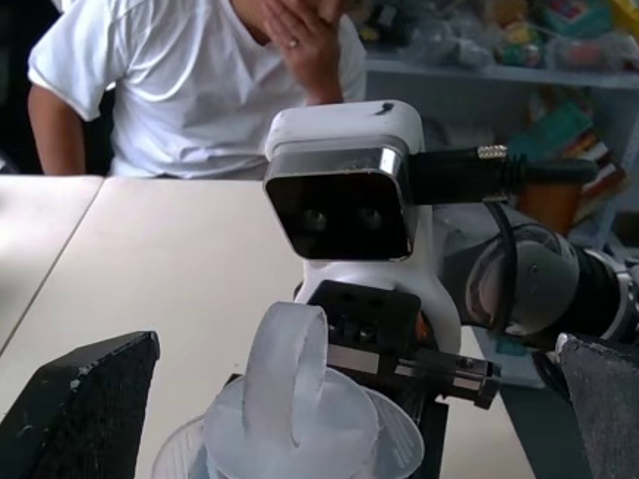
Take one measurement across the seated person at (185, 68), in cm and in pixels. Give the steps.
True size ≈ 56.7 cm
Edge pixels: (28, 68), (365, 68)
Size in the image = 365 - 28 = 337 px
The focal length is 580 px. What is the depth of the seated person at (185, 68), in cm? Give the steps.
Distance = focal length * true size / size in the image = 580 * 56.7 / 337 = 97.6 cm
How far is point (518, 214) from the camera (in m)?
0.281
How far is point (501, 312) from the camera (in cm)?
27.9
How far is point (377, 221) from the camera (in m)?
0.172
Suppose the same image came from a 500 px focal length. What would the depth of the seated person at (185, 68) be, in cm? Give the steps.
Distance = focal length * true size / size in the image = 500 * 56.7 / 337 = 84.1 cm
